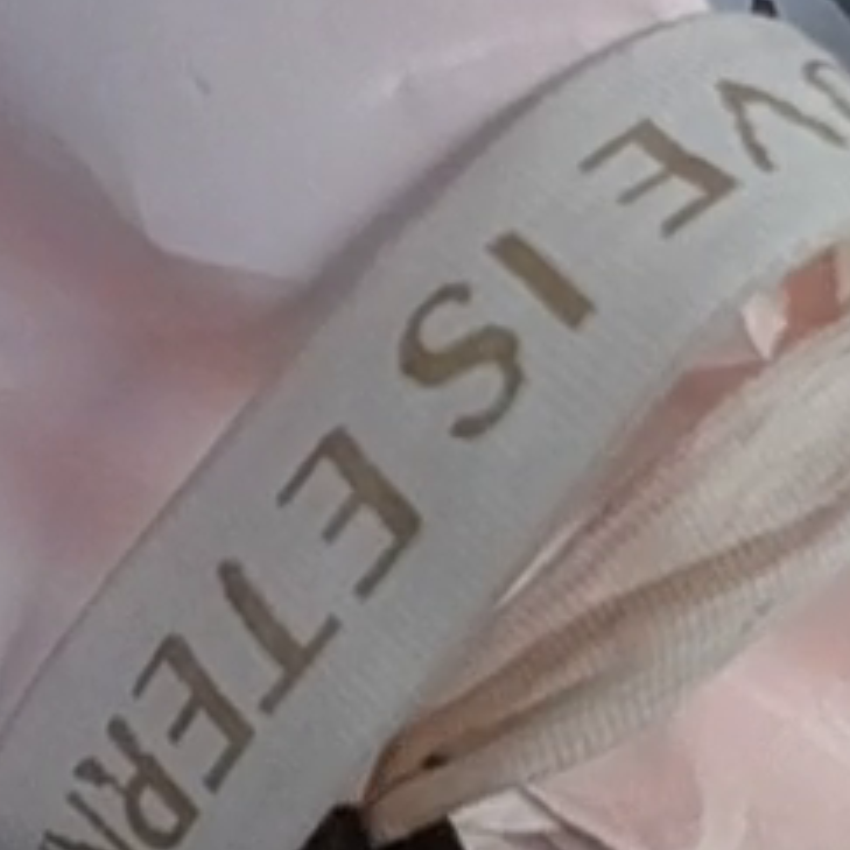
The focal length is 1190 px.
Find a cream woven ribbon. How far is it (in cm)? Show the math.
Location: (327, 568)
Edge pixels: (199, 473), (508, 782)
Span in pixels = sqrt((508 - 199)^2 + (782 - 473)^2) = 437 px
Physical span: about 3.3 cm
Depth = focal length * physical span / span in pixels = 1190 * 3.3 / 437 = 9.0 cm
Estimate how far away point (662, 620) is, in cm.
8.4
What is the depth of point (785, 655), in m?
0.11
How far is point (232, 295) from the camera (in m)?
0.09
